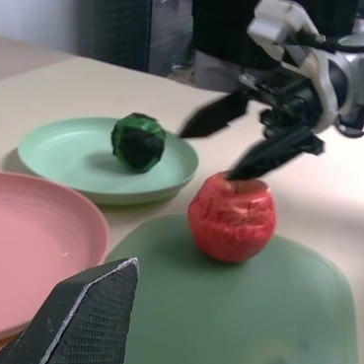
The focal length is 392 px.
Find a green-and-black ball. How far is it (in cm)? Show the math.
Location: (138, 140)
Edges: (117, 120), (158, 161)
Size in the image = √((158 − 117)² + (161 − 120)²) = 58 px
Real size ≈ 5.9 cm
Distance from the camera = focal length × real size / size in the image = 392 × 5.9 / 58 = 39.9 cm
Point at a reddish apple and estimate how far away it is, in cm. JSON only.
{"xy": [231, 217], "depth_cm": 30.4}
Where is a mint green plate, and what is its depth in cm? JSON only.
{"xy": [71, 163], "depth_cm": 42.3}
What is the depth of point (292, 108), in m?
0.306
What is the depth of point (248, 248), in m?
0.319
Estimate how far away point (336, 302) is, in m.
0.330
